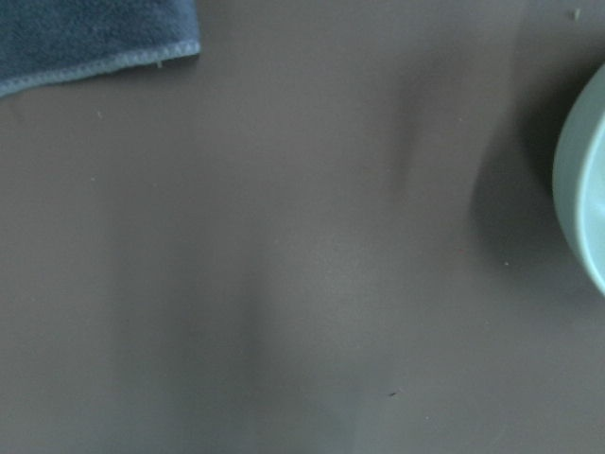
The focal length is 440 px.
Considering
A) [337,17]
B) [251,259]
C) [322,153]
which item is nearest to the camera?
[337,17]

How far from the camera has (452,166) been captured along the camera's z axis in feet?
0.695

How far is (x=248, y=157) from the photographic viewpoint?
0.687 feet

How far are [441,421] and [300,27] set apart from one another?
0.240m

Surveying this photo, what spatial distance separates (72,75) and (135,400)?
187mm

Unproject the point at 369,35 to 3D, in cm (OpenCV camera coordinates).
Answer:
(2.8, -8.3, 19.0)

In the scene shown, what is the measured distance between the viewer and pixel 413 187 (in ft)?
0.707

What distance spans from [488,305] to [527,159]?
8.2 cm

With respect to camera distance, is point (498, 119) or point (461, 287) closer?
point (498, 119)

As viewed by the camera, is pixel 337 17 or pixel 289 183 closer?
pixel 337 17

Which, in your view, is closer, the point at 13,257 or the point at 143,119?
the point at 143,119

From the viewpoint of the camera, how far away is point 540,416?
271mm

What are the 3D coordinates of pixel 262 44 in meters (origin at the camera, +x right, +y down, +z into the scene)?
(-0.018, -0.079, 0.191)

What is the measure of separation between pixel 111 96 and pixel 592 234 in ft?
0.690

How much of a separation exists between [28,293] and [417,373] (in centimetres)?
22.3

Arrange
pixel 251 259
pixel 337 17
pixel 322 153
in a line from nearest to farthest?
pixel 337 17 < pixel 322 153 < pixel 251 259

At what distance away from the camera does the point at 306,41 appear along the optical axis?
191 millimetres

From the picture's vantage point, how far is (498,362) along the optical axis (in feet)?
0.838

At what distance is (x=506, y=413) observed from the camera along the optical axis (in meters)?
0.270

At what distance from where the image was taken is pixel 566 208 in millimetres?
170

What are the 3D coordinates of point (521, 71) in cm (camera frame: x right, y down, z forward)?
(9.8, -6.9, 19.6)

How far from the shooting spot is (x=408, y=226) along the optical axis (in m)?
0.223

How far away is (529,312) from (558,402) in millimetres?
71
